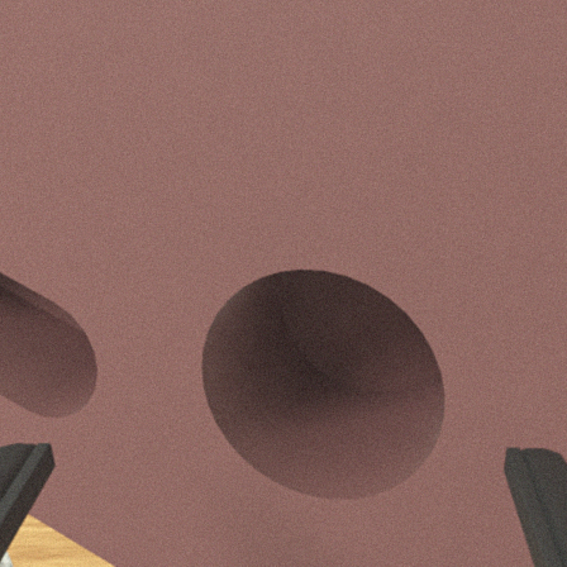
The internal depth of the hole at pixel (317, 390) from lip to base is 5 cm.
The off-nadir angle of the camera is 28°.
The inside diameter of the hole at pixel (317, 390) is 5 cm.
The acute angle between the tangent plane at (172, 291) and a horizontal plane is 0°.
